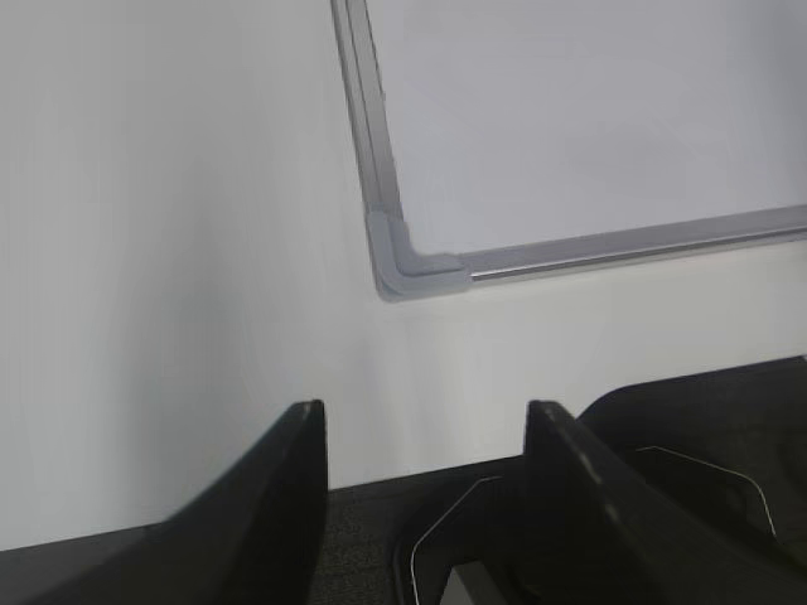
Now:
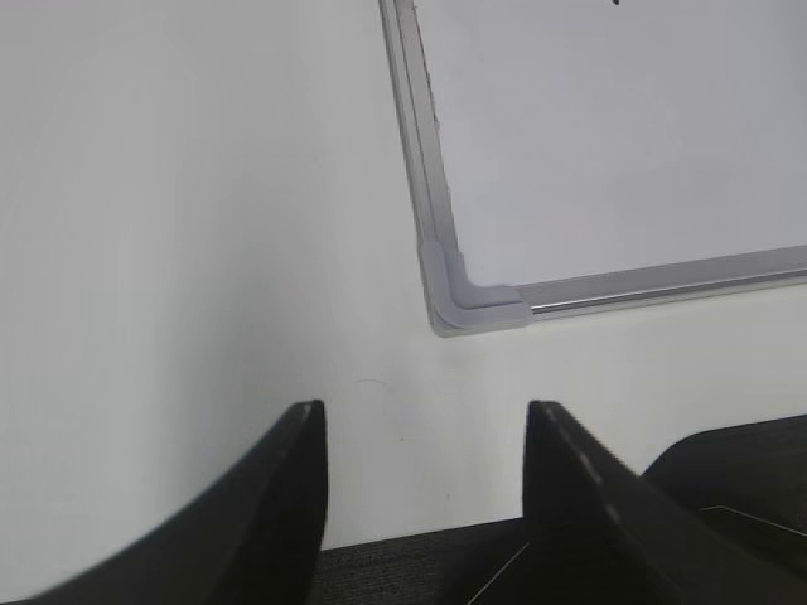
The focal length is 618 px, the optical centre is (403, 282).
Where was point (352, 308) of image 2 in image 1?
[301, 276]
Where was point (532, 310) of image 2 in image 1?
[472, 278]
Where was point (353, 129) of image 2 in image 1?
[300, 96]
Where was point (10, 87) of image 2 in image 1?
out of view
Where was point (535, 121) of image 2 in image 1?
[478, 92]
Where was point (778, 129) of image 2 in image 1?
[706, 103]
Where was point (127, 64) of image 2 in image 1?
[64, 25]
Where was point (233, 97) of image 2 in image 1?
[176, 61]
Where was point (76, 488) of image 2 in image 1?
[31, 453]
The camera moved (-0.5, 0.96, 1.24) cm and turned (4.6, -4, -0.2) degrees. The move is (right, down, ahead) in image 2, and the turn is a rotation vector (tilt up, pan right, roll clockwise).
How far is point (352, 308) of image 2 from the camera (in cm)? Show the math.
Same point in image 1: (301, 276)
Lens distortion: small
With the camera's turn undone = (301, 276) rotated by (-4.6, 4, 0.2) degrees = (345, 325)
Parallax in y = 325 - 308 = 17 px
Pixels from centre = 325 - 282 = 43 px
Depth = (focal length * move down - pixels from centre * move ahead) / parallax = (618 * 0.96 - 43 * 1.24) / 17 = (593.28 - 53.32) / 17 = 539.96 / 17 = 31.8 cm
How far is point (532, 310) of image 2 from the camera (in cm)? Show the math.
Same point in image 1: (472, 278)
Lens distortion: small
With the camera's turn undone = (472, 278) rotated by (-4.6, 4, 0.2) degrees = (516, 328)
Parallax in y = 328 - 310 = 18 px
Pixels from centre = 328 - 282 = 46 px
Depth = (focal length * move down - pixels from centre * move ahead) / parallax = (618 * 0.96 - 46 * 1.24) / 18 = (593.28 - 57.04) / 18 = 536.24 / 18 = 29.8 cm
